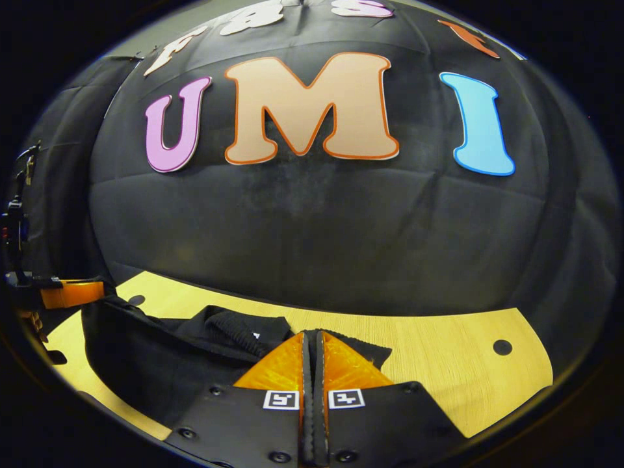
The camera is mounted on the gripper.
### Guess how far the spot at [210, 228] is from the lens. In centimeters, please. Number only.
46.6

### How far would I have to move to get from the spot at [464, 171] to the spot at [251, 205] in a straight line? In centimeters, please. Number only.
44.3

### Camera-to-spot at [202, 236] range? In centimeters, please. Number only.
47.6

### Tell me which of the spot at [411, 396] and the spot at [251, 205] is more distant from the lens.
spot at [251, 205]

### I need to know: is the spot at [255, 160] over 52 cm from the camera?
Nope.

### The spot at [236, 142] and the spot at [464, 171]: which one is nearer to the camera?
spot at [464, 171]

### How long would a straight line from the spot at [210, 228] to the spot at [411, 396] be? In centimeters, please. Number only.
50.6

